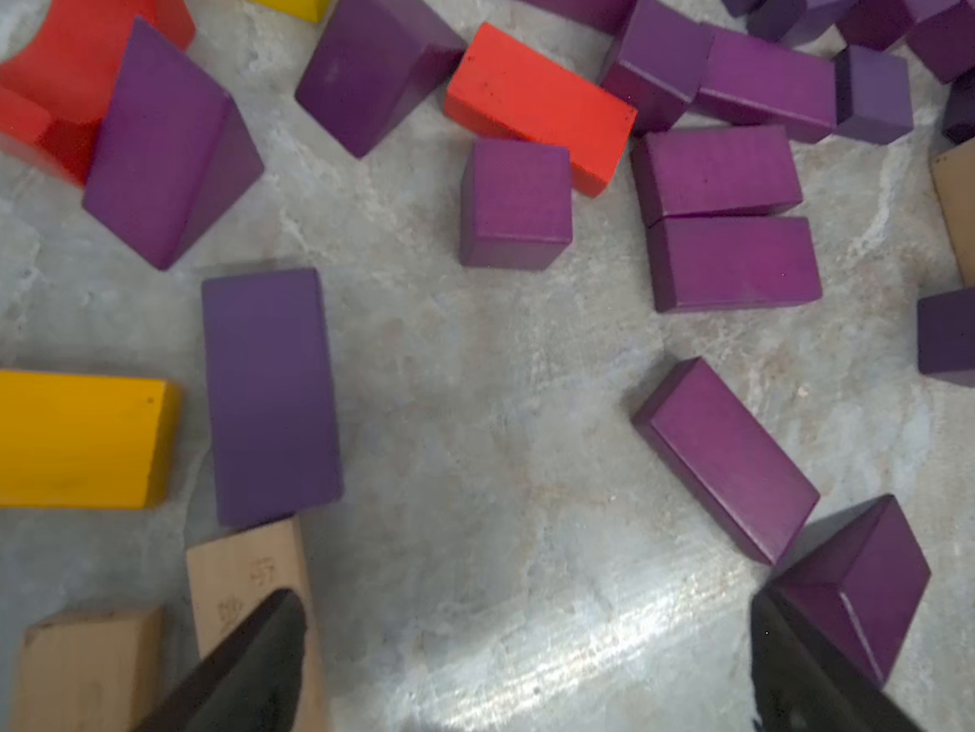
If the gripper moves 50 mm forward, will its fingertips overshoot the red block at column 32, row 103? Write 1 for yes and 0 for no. 0
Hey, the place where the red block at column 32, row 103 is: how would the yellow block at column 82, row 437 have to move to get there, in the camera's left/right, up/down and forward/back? left 11 mm, up 75 mm, back 1 mm
